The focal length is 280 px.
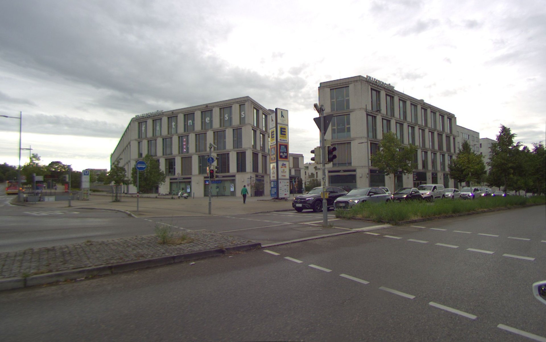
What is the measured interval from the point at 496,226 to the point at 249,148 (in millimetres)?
40196

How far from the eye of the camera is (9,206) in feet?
64.2

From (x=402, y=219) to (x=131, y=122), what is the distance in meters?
61.6

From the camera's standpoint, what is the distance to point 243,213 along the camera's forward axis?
15349mm

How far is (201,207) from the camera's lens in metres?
18.8

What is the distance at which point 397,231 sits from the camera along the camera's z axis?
8.47 meters

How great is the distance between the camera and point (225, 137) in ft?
162

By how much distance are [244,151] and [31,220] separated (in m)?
37.1

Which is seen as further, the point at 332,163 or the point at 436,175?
the point at 436,175

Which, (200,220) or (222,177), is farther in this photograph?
(222,177)

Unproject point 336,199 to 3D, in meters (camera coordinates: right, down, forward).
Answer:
(3.48, 1.47, 15.95)

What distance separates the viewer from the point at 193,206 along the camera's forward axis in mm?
19299

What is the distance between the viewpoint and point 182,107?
54.0 meters

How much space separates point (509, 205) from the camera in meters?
20.9

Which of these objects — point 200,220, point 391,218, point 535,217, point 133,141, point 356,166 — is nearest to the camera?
point 391,218

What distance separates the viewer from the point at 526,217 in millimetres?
12300

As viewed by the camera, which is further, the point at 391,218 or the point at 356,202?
the point at 356,202

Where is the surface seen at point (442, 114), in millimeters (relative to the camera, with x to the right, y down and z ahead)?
(35606, -11792, 59423)

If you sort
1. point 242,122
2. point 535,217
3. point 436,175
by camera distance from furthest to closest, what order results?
1. point 436,175
2. point 242,122
3. point 535,217

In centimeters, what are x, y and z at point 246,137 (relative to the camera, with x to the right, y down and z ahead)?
(-485, -573, 4743)

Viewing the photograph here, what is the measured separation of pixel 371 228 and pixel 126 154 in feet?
228

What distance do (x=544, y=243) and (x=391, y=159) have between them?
26010 mm

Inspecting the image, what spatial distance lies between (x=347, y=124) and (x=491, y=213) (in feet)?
90.6
